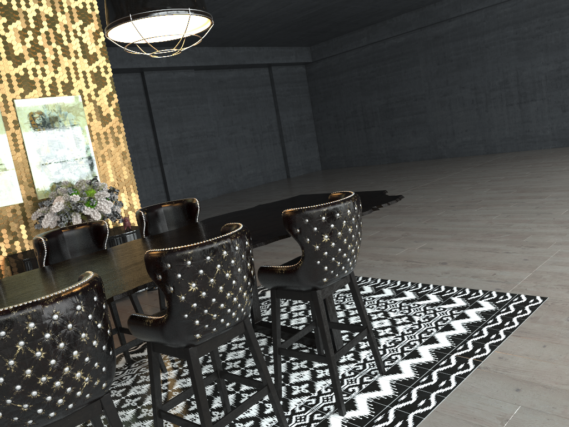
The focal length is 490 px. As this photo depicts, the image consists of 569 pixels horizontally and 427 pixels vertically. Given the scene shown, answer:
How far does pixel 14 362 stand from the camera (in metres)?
1.45

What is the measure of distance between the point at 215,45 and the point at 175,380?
12515 mm

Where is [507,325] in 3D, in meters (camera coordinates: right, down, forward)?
(1.45, 0.76, 3.20)

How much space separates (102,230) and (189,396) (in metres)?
1.45

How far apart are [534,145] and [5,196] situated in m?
12.2

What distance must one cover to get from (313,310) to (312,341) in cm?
46

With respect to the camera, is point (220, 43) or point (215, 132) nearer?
point (220, 43)

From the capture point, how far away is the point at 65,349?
1.53 metres

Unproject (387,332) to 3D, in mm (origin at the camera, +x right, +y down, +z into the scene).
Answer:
(710, 856, 3413)

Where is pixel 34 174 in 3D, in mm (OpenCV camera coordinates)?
(-2690, -361, 5294)

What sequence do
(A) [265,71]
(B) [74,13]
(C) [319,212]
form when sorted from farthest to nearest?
(A) [265,71] → (B) [74,13] → (C) [319,212]

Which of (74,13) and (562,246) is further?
(74,13)

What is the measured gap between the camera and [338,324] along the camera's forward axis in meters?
2.94

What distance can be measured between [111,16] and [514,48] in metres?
12.4

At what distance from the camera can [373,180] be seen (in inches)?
484

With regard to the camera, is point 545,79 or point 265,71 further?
point 265,71

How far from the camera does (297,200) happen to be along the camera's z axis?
3980mm

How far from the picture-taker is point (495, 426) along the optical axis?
224cm

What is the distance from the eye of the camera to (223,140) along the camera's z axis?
606 inches

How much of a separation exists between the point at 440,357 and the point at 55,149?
4547 millimetres

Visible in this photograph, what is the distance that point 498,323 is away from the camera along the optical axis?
10.7 ft

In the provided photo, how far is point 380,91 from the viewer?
15.7 m

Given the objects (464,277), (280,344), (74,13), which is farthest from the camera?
(74,13)
